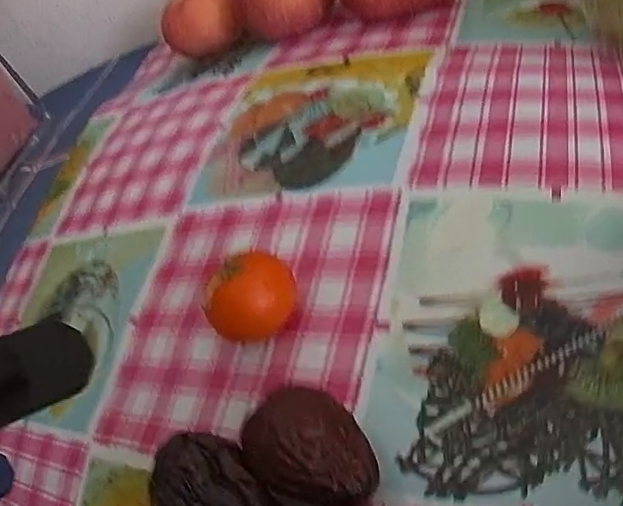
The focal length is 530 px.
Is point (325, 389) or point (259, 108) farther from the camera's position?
point (259, 108)

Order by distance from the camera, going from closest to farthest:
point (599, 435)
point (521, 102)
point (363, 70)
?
point (599, 435), point (521, 102), point (363, 70)

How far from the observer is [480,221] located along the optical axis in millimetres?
187

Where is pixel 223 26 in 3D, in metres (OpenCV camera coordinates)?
(-0.069, -0.174, 0.368)

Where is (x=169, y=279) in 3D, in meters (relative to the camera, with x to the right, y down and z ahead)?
(-0.067, 0.010, 0.243)

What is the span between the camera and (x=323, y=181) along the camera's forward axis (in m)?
0.23

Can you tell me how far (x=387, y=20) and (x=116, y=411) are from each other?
0.28 m

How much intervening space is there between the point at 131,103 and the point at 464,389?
347mm

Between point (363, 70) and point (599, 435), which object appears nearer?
point (599, 435)

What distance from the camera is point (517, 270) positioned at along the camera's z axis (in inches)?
6.72

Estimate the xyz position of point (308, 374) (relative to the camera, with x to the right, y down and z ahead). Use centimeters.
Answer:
(-0.1, 4.2, 18.1)

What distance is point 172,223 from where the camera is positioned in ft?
0.88

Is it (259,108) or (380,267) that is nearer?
(380,267)

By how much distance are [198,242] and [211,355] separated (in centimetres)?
6.5

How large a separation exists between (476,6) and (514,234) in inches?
7.74

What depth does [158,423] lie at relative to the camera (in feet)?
0.65

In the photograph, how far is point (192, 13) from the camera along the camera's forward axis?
35.9cm

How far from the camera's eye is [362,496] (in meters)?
0.13

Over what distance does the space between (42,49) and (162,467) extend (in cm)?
55.5

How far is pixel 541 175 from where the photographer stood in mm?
188

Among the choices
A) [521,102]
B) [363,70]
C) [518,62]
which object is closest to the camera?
[521,102]

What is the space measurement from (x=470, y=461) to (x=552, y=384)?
1.37 inches

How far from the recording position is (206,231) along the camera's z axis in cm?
25.1
